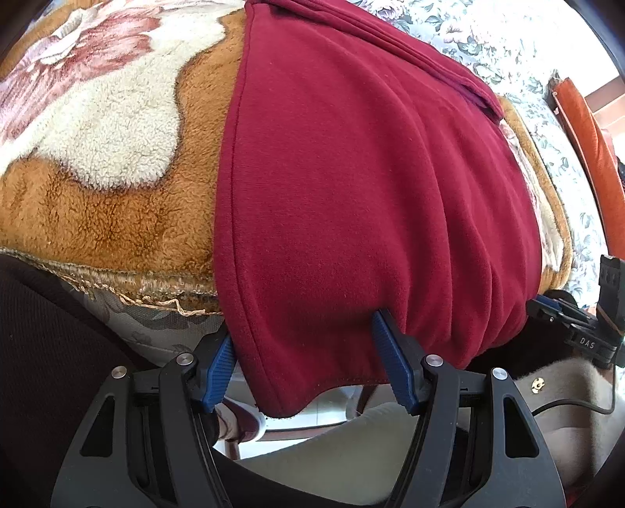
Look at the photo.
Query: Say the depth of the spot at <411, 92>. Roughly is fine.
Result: 0.15 m
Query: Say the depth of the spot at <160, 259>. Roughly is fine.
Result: 0.09 m
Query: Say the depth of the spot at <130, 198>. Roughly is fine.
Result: 0.08 m
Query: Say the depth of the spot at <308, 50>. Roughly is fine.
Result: 0.12 m
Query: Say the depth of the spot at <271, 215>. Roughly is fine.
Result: 0.10 m
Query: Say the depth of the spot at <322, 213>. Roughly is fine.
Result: 0.10 m
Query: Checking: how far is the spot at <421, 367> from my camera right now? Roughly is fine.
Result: 0.07 m
